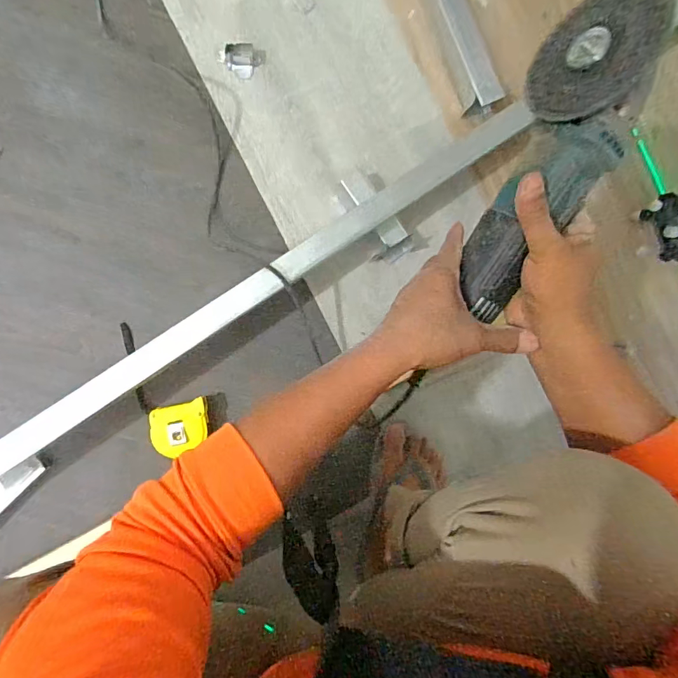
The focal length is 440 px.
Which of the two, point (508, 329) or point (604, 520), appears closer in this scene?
point (604, 520)

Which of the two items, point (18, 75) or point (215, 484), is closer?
point (215, 484)

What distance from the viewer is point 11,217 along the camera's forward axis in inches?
24.07

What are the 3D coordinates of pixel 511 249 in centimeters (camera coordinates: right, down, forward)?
(14.4, -7.4, 39.1)

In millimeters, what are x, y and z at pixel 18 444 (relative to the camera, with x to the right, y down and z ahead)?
(-395, 130, 513)

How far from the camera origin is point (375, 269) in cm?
68.1

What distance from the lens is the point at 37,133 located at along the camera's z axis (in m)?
0.624

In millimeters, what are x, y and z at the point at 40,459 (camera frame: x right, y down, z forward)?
(-414, 168, 579)

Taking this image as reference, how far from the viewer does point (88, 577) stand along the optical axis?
25.9cm

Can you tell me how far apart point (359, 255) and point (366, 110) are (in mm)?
219

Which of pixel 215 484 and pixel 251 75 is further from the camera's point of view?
pixel 251 75

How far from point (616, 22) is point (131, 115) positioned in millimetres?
583

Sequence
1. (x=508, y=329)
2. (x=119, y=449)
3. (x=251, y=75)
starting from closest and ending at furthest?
(x=508, y=329)
(x=119, y=449)
(x=251, y=75)

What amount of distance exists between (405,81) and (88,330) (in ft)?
1.968

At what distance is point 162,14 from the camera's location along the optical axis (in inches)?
25.85

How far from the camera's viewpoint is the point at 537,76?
0.382 metres

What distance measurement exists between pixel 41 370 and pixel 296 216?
432mm

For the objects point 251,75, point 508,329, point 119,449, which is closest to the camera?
point 508,329

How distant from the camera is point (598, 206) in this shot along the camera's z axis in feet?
2.458

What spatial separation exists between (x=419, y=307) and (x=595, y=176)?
0.578 ft

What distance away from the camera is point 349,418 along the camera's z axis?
0.360 metres

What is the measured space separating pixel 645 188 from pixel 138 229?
0.775 meters

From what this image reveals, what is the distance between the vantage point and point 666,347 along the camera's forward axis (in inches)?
30.52
